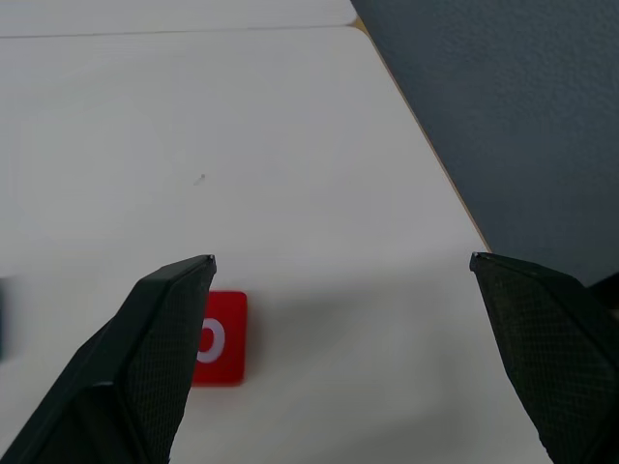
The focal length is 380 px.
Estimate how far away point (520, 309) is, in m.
0.080
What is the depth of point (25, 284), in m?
0.137
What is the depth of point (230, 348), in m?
0.120
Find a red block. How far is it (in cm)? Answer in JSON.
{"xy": [220, 366], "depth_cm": 11.7}
